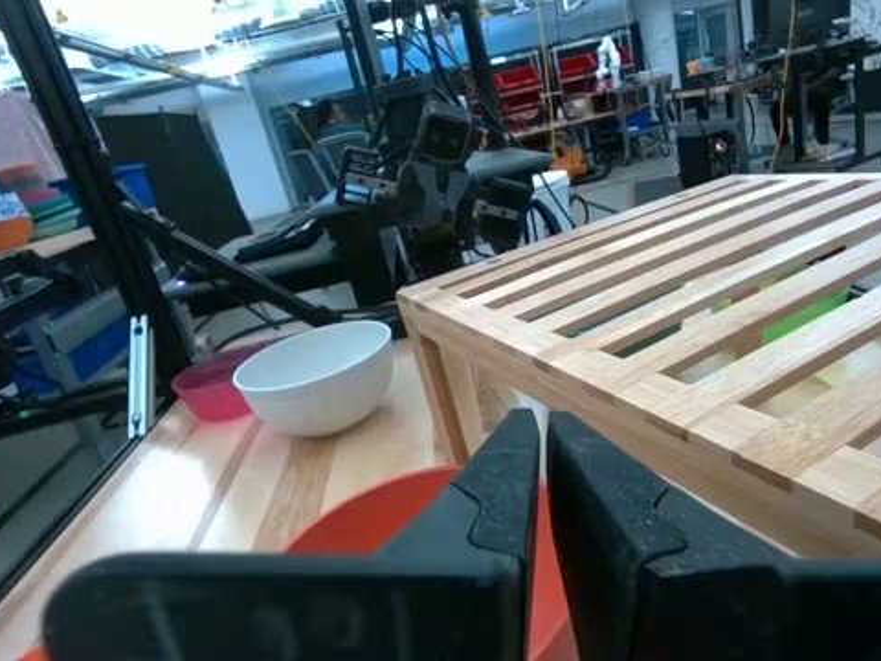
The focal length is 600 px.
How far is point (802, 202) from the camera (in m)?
0.320
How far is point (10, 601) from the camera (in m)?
0.435
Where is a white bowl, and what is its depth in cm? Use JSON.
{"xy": [314, 382], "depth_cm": 52.0}
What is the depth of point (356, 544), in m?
0.325
